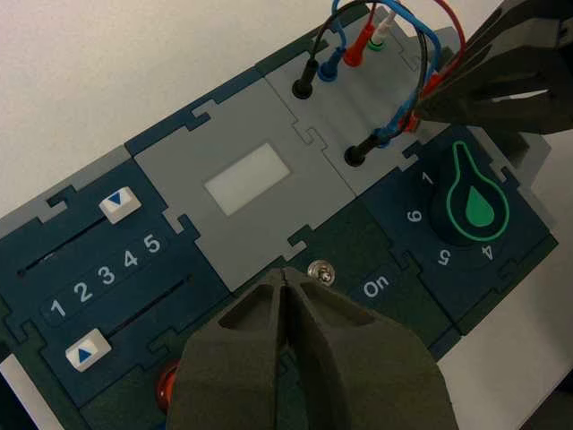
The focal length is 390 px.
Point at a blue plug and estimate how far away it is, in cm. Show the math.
Position in the image: (329, 71)
Endpoints: (324, 81), (335, 49)
Span in pixels = √((335 - 324)² + (81 - 49)²) = 34 px
Real span ≈ 2.2 cm
Depth = focal length · real span / span in pixels = 390 · 2.2 / 34 = 25.2 cm
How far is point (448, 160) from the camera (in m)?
0.245
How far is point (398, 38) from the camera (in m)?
0.275
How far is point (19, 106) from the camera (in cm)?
31.2
